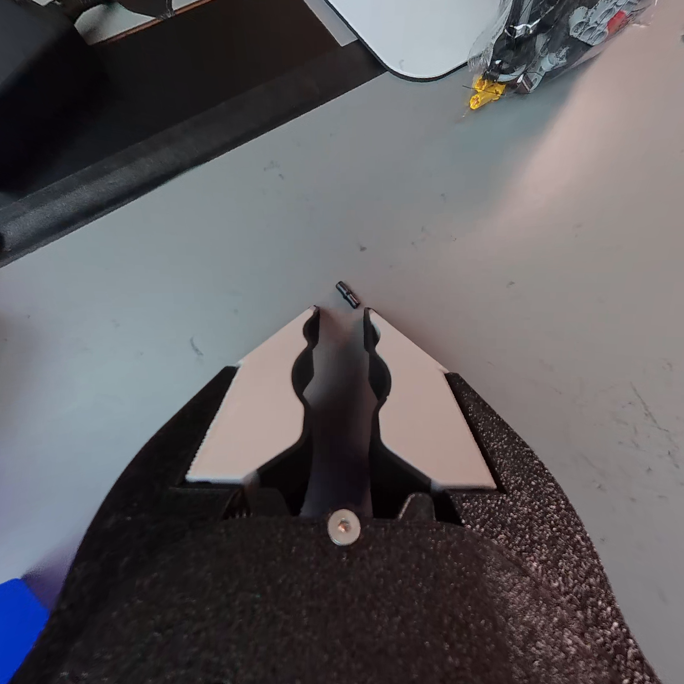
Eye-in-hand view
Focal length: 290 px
What's the straight distance from the surface at (x=307, y=451) over to the grey table near (x=481, y=222), in millimetres? Roughly is fine.
165 millimeters
What's the straight distance from the parts bag near (x=548, y=48) over to the black pin near (x=348, y=295), in millimetres? Roughly is fine.
176 millimeters
What's the straight distance from the surface at (x=672, y=430) over to the surface at (x=272, y=207), in millimetres? Roughly is fine.
244 millimeters
What's the straight distance from the surface at (x=409, y=669) over to the surface at (x=321, y=467), in millimetres? Roughly is fine.
106 millimeters
